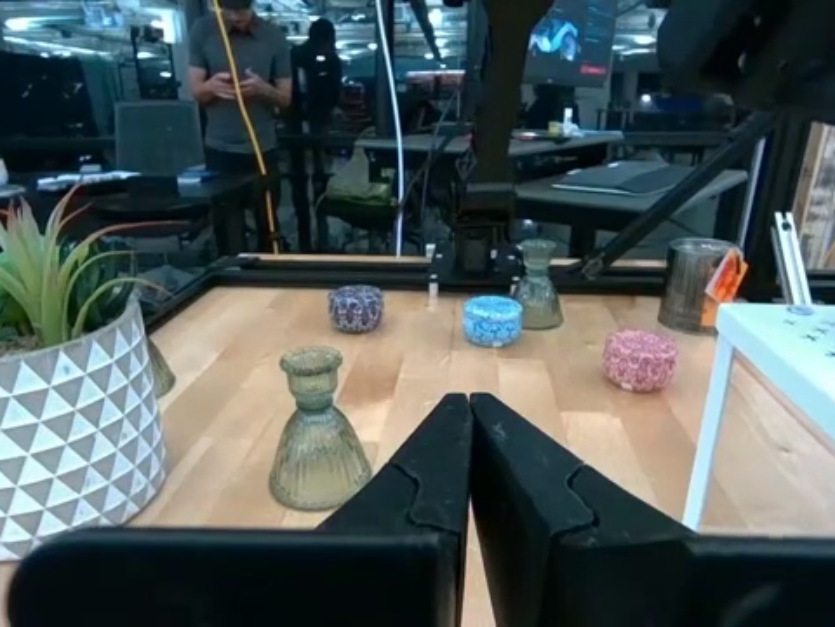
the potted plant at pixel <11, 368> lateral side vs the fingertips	Left.
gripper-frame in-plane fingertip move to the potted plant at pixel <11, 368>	Left 213 mm, then down 64 mm.
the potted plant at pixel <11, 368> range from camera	281 mm.
